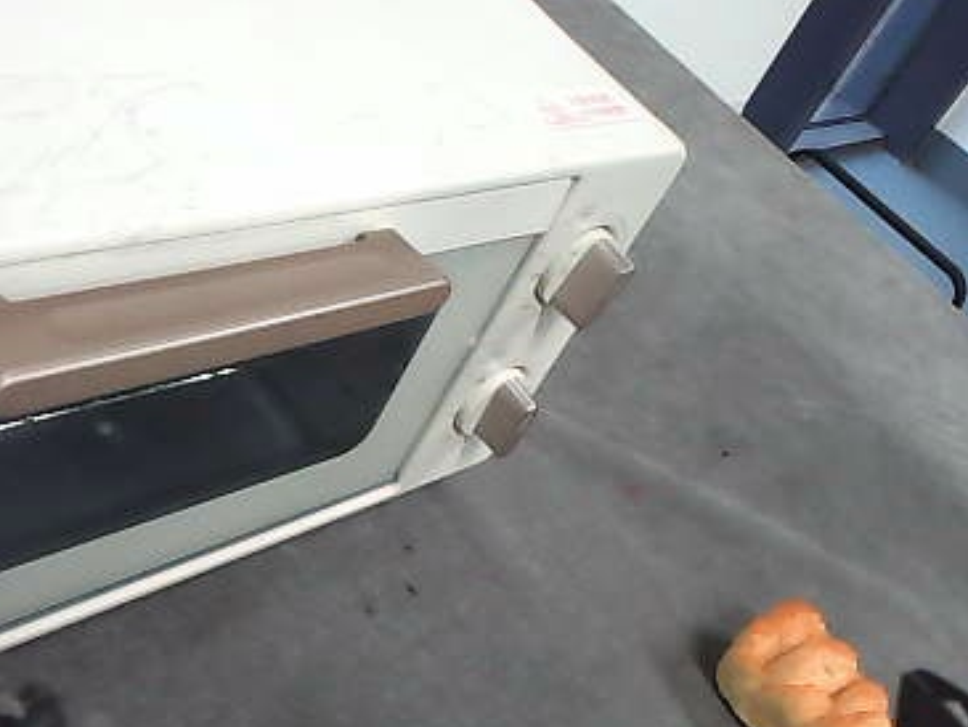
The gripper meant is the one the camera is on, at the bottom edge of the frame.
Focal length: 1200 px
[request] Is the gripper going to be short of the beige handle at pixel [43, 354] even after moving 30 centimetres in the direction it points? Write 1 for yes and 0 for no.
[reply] 0
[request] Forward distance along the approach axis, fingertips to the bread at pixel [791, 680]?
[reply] The gripper's remaining advance to be level with the bread at pixel [791, 680] is 34.2 centimetres.
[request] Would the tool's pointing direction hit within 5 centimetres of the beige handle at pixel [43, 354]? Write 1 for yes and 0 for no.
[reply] 0
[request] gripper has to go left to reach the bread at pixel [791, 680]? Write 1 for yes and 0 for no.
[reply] 0
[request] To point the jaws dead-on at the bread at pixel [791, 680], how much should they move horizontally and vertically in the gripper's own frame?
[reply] The alignment correction needed for the bread at pixel [791, 680] in the gripper's own frame is 13.1 centimetres right and 21.4 centimetres down.
